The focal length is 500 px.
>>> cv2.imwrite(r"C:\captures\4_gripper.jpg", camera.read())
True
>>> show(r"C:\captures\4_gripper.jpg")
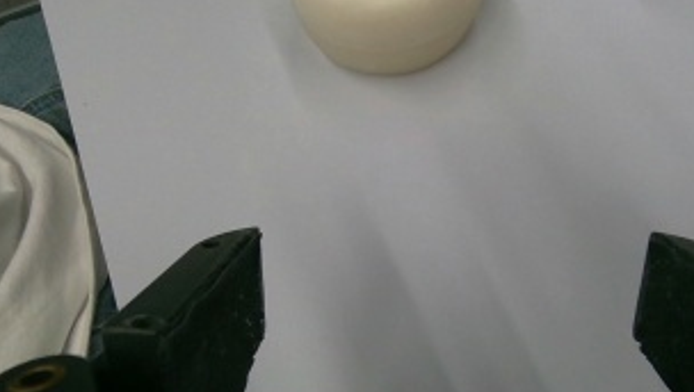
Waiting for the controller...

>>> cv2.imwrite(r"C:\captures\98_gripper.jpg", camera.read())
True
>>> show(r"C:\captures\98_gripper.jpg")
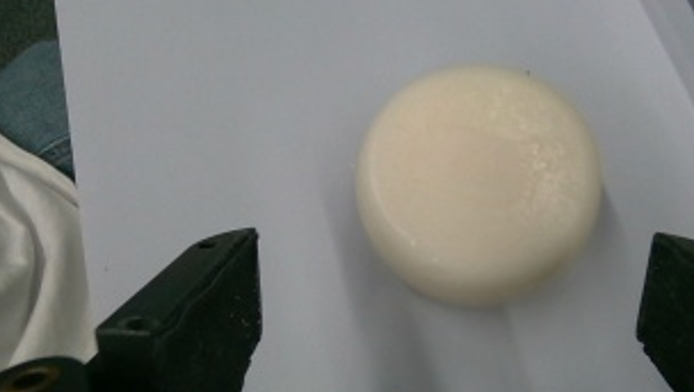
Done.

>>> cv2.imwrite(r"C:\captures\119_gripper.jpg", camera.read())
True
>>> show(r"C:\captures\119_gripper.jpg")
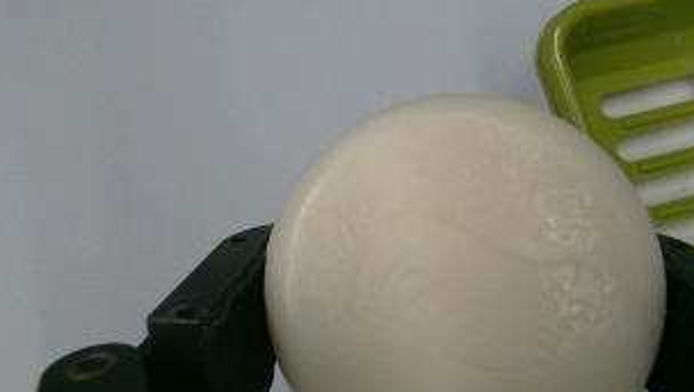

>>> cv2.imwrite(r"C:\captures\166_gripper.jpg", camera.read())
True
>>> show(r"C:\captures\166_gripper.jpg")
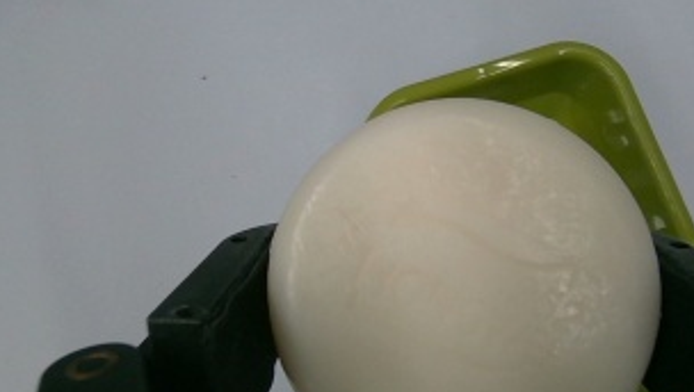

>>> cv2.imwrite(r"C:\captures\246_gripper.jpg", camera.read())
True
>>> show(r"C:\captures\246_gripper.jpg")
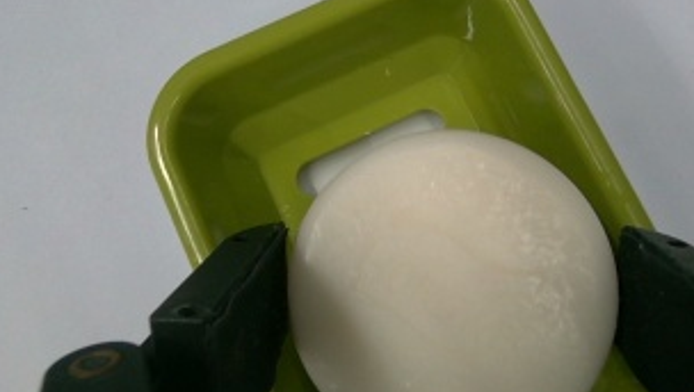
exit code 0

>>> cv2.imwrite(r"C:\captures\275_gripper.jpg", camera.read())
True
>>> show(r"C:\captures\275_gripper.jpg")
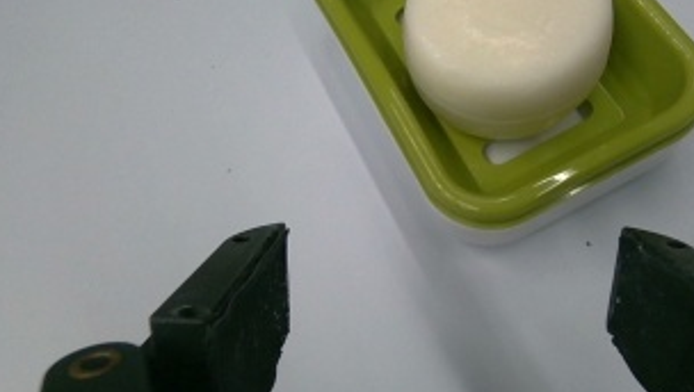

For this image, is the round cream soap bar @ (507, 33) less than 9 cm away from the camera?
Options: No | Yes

No

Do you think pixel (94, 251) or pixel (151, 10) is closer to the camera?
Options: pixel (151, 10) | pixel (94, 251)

pixel (94, 251)

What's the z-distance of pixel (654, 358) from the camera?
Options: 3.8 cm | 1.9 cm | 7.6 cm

7.6 cm

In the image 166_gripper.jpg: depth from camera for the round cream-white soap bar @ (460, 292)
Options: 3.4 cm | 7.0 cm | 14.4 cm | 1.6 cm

7.0 cm

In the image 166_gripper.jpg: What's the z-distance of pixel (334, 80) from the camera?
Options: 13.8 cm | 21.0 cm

21.0 cm

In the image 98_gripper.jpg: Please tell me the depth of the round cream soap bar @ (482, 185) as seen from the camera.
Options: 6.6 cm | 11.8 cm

11.8 cm

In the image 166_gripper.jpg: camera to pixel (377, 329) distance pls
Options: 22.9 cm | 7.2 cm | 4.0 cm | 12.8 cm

7.2 cm

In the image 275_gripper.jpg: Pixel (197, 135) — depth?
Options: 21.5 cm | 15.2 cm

21.5 cm

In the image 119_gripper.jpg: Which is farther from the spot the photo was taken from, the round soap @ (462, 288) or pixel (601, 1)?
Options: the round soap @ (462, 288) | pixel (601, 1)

pixel (601, 1)

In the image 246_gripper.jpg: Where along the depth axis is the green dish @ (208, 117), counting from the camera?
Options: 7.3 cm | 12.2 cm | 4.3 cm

12.2 cm

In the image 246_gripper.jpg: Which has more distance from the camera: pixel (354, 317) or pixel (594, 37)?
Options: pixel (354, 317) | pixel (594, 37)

pixel (594, 37)

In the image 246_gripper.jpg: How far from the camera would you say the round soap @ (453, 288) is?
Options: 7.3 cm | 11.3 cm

7.3 cm

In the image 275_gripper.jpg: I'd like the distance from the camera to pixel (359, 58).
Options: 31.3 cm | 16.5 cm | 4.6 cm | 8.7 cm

16.5 cm

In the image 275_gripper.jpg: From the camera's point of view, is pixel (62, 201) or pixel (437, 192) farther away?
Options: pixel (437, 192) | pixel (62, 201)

pixel (62, 201)

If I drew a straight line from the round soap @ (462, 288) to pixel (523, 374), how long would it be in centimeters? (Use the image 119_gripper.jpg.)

1.5 cm

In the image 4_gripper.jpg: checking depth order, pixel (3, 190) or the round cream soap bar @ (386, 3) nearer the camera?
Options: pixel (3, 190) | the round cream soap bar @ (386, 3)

the round cream soap bar @ (386, 3)

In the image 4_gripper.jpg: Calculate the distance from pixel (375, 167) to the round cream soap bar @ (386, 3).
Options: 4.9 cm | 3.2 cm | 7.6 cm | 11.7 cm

4.9 cm

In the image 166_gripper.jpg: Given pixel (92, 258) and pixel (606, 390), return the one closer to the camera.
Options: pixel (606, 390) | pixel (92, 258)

pixel (606, 390)

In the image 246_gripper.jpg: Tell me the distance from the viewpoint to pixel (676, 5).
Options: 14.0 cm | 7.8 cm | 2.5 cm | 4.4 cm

14.0 cm

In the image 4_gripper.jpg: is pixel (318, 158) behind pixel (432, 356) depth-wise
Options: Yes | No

Yes

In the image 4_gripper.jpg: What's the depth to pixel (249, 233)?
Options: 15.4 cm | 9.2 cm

9.2 cm

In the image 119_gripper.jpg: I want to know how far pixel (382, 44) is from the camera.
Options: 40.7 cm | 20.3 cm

20.3 cm

